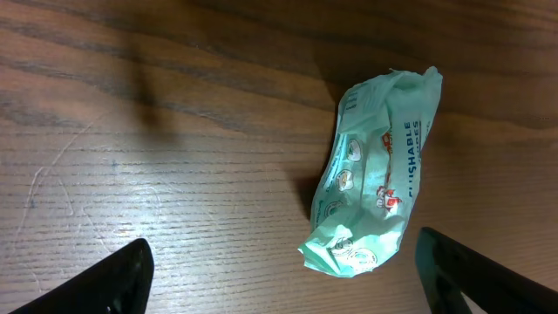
The width of the green packet at pixel x=367, y=192 is 2 in.
The span of the green packet at pixel x=367, y=192 along its longest direction is 4 in.
